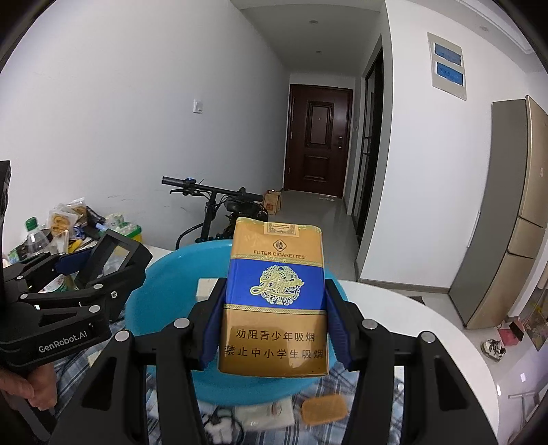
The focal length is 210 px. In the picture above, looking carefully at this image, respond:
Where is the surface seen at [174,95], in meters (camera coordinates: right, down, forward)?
(-0.553, -0.753, 0.922)

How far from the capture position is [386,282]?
1.561m

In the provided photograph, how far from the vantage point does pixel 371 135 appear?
205.8 cm

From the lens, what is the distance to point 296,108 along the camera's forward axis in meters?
3.563

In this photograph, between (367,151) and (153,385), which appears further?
(367,151)

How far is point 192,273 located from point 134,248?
275 millimetres

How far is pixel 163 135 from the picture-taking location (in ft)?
3.117

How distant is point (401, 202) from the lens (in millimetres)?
1287

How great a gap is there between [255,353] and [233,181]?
1.968 meters

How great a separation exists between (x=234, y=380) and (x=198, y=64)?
5.112ft

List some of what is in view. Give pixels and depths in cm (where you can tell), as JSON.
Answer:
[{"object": "magnifier", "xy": [110, 256]}, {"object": "white round table", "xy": [429, 326], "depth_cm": 33.5}, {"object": "blue basin", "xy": [161, 283], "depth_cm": 33.5}]

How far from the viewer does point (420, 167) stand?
1148 millimetres

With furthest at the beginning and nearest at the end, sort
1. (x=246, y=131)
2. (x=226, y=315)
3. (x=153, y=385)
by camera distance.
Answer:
(x=246, y=131) > (x=153, y=385) > (x=226, y=315)

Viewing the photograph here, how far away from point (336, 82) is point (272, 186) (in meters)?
2.387

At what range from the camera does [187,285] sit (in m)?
0.388

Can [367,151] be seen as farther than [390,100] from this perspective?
Yes

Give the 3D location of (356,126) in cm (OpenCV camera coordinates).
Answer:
(134.2, -164.8, 293.0)

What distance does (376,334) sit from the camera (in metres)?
0.065
